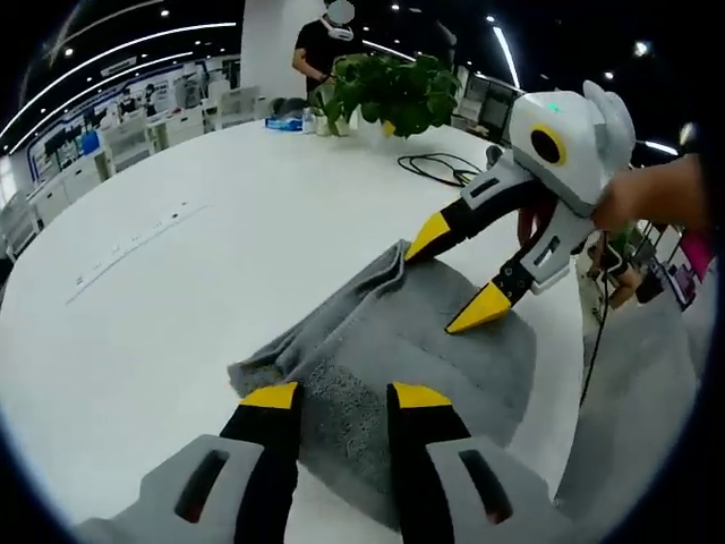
1. Where along the depth axis is the grey towel near 425,340, counting from the camera?
Approx. 157 mm.
2. What is the depth value of point 338,108?
Approx. 480 mm.
3. Quick check: how far is the grey towel near 425,340 from point 497,115?
Approx. 6605 mm.
